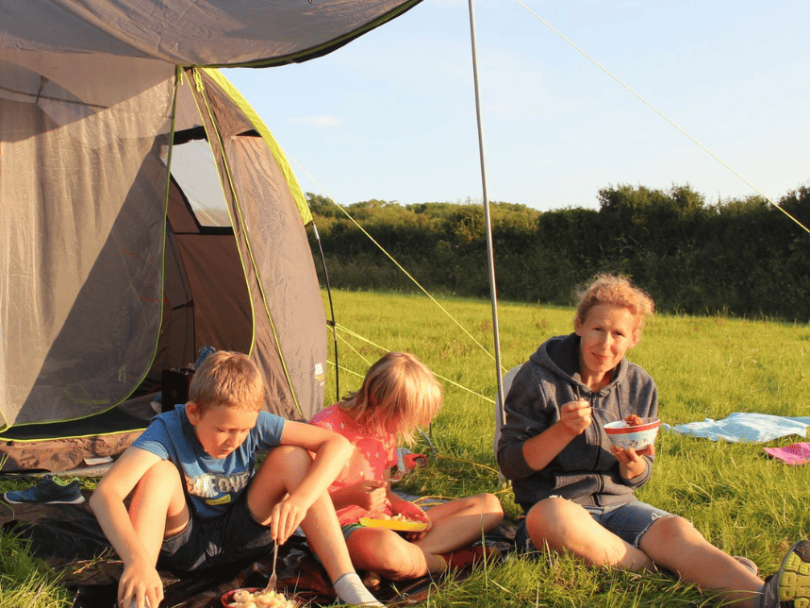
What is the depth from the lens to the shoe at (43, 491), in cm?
315.4
